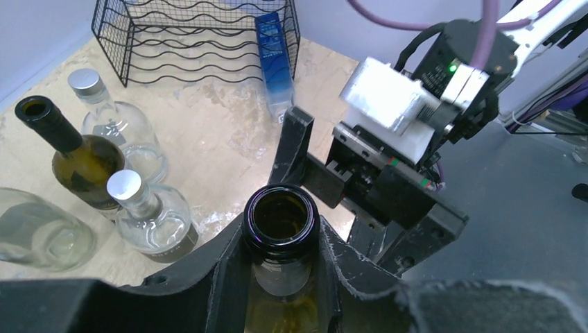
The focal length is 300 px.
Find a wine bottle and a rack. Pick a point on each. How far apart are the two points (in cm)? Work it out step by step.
Wine bottle: at (280, 225), depth: about 12.7 cm
Rack: at (184, 41), depth: about 71.8 cm
Difference in the image plane: about 42.9 cm
Depth difference = 71.8 - 12.7 = 59.1 cm
Total distance = sqrt(difference in the image plane^2 + depth difference^2) = sqrt(42.9^2 + 59.1^2) = 73.0 cm
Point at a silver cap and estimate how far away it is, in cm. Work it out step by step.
Position in the image: (84, 80)
Edges: (78, 69), (92, 95)
Size in pixels = sqrt((92 - 78)^2 + (95 - 69)^2) = 30 px
Actual size: about 3.5 cm
Depth = focal length * actual size / size in pixels = 300 * 3.5 / 30 = 35.0 cm
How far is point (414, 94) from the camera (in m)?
0.15
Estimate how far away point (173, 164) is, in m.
0.57
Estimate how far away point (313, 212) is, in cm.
11.5
